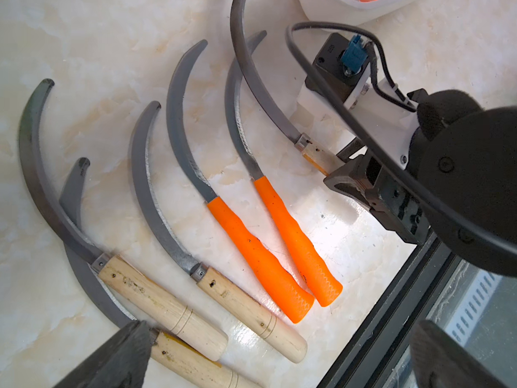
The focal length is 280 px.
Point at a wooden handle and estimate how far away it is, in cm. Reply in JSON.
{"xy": [120, 275], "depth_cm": 23.9}
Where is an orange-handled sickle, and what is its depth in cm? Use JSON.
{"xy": [294, 300], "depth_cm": 28.5}
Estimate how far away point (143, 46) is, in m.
0.288
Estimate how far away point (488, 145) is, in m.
0.102
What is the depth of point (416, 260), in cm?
36.0
